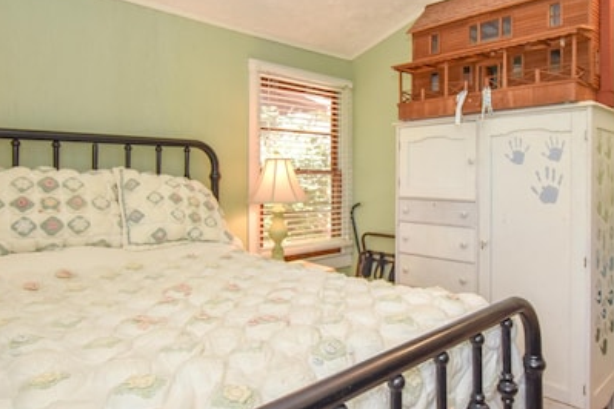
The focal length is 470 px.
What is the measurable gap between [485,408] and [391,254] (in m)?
2.37

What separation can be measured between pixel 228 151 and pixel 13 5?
1.35 metres

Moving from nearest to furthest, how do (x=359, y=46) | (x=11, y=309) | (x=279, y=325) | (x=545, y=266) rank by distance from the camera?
(x=279, y=325)
(x=11, y=309)
(x=545, y=266)
(x=359, y=46)

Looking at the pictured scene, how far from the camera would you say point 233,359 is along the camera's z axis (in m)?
1.05

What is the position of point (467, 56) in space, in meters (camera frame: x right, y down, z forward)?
(0.89, -0.82, 2.48)

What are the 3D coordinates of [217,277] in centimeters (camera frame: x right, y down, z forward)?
(-34, 28, 187)

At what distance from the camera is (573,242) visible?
1.99 meters

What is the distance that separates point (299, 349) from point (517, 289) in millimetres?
1528

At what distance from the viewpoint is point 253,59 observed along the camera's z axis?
10.7ft

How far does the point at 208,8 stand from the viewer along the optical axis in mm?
2944

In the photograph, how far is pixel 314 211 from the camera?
12.0 feet

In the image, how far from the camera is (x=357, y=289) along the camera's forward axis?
5.35 feet

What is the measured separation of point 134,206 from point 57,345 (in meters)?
1.33

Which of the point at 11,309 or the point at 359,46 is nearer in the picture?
the point at 11,309

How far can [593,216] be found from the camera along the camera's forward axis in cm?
195

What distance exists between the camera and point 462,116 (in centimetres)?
240

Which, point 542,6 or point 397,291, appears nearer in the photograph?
point 397,291

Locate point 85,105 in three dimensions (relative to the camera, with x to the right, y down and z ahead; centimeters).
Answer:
(-119, -54, 264)

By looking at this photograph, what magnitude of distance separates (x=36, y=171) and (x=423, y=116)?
6.44 feet

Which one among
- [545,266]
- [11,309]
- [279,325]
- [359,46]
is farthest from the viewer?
[359,46]

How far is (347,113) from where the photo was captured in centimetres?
378

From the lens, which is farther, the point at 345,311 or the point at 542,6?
the point at 542,6

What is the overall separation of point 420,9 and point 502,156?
1.52 meters
